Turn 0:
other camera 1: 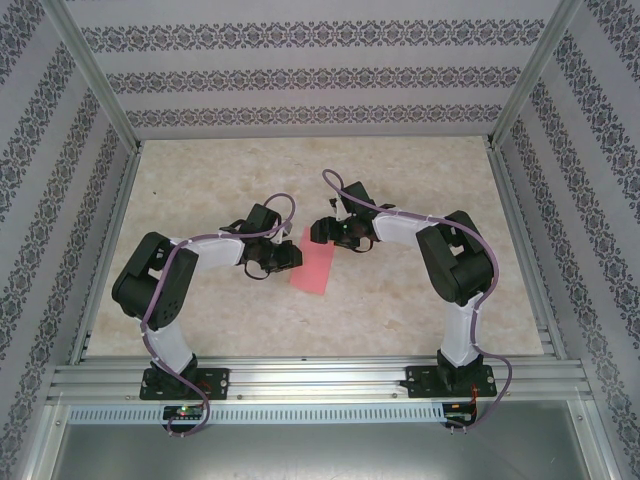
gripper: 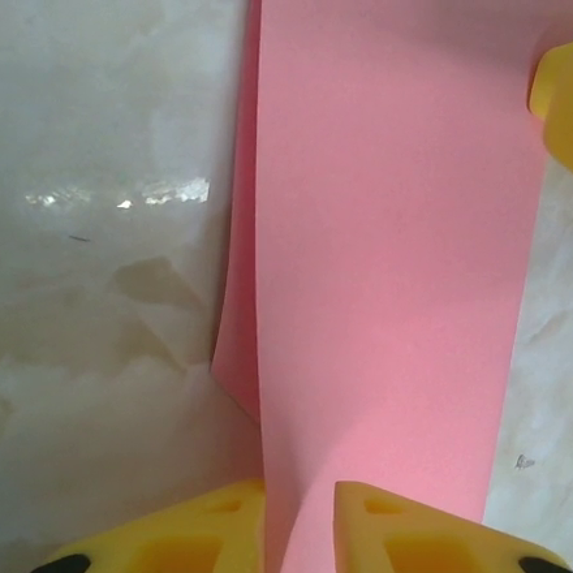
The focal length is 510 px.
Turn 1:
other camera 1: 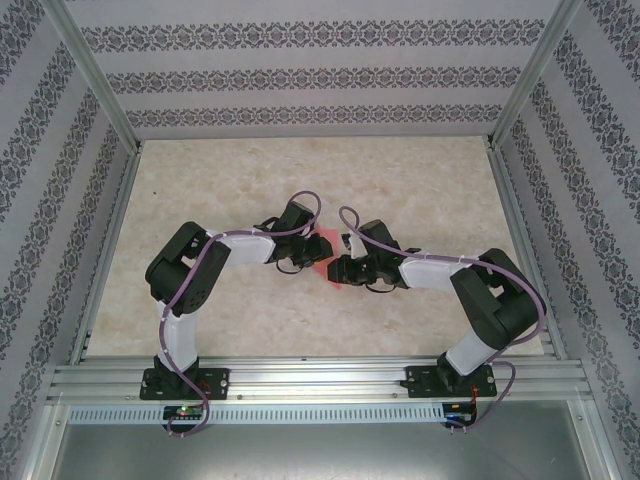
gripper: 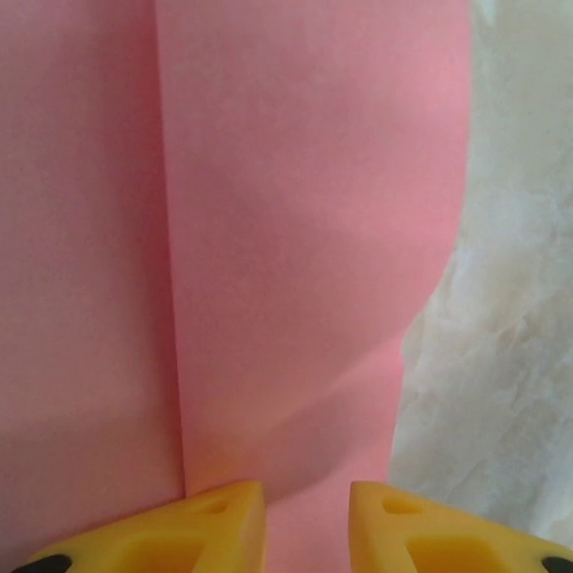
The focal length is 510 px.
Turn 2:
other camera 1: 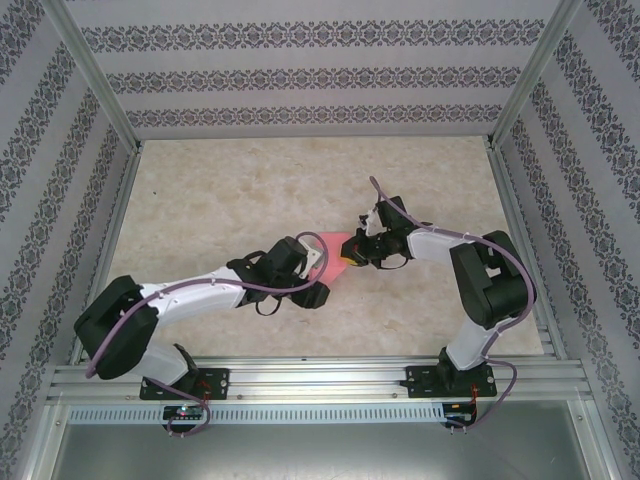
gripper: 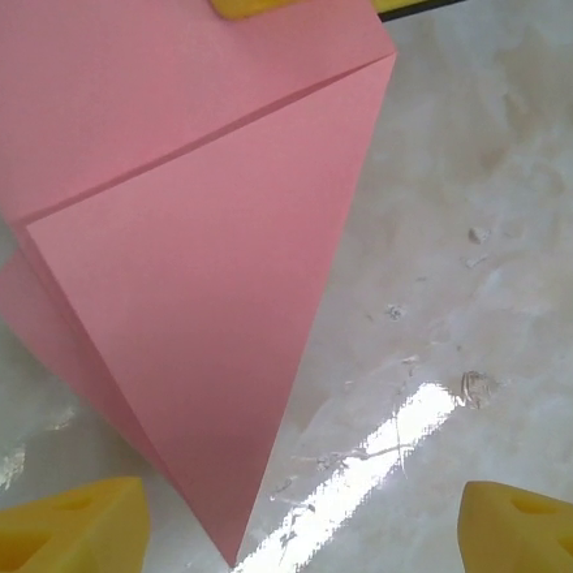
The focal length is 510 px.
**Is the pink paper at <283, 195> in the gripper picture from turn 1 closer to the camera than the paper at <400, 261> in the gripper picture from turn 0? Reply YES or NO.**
YES

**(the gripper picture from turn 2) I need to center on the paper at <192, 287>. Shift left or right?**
left

